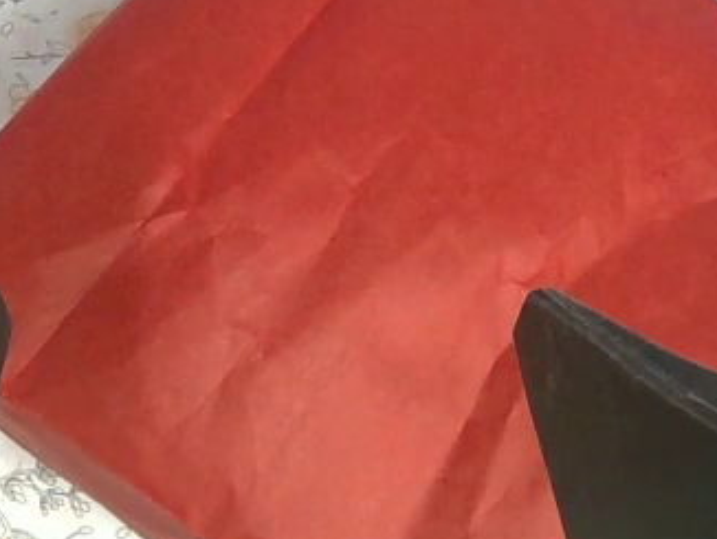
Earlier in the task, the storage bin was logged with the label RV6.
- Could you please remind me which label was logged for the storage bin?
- It was RV6.
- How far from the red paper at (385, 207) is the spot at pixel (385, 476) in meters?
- 0.086 m
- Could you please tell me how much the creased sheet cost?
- Sorry, the photo can't show that.
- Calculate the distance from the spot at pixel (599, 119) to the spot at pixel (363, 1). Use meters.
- 0.101 m
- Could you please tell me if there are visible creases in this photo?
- Yes, there are.
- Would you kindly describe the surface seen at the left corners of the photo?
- It is a whitish surface with a delicate floral or leafy line pattern.
